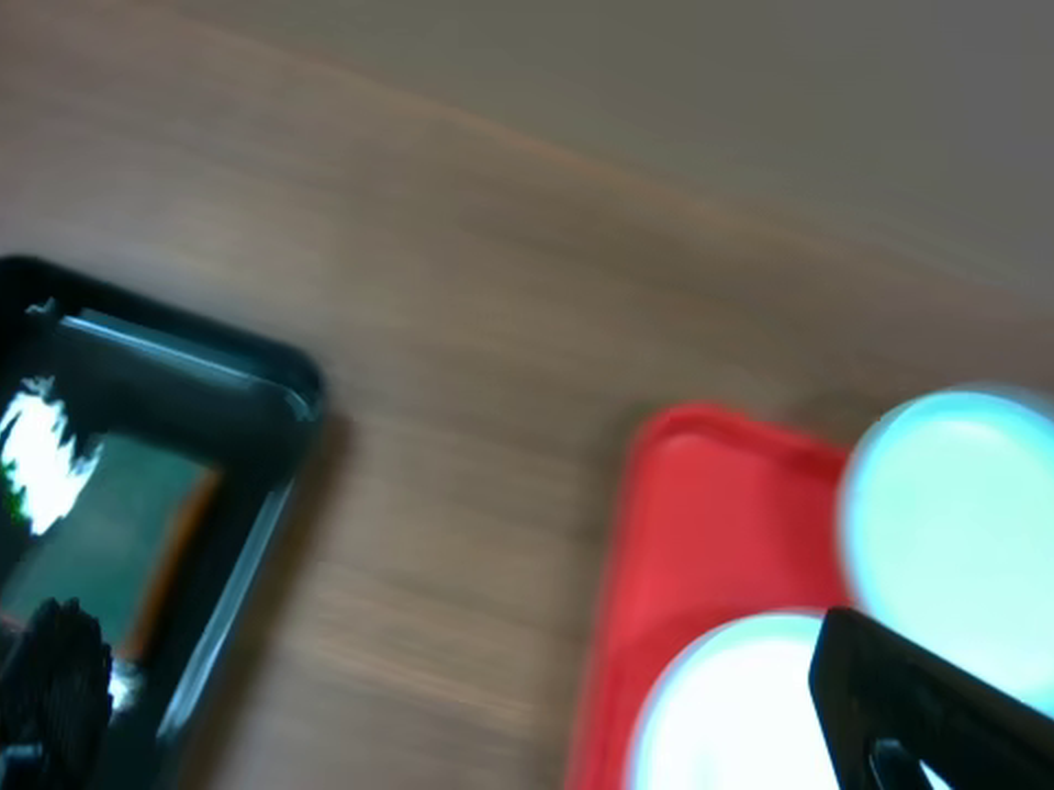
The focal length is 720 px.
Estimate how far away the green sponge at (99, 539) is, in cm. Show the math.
Real size ≈ 5.4 cm
Edge pixels: (59, 522), (174, 572)
Size in pixels = √((174 − 59)² + (572 − 522)²) = 125 px
Distance = focal length × real size ÷ size in pixels = 720 × 5.4 ÷ 125 = 31.1 cm
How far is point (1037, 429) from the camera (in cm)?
41.7
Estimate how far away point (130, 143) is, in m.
0.455
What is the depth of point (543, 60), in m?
0.459
